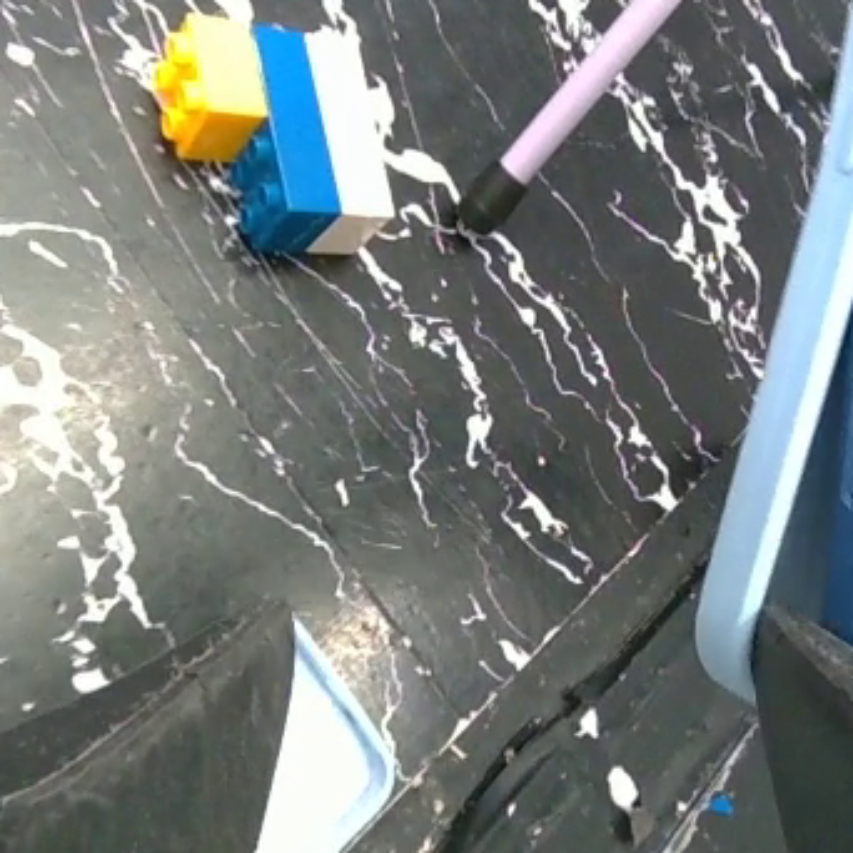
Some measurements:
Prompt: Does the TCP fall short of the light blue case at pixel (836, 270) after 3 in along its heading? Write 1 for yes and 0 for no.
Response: 0

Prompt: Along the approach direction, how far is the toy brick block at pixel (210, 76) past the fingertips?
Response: 0.210 m

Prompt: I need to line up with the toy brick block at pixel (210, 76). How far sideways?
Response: 0.098 m to the left

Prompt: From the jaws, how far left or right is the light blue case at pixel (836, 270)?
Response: 0.045 m to the right

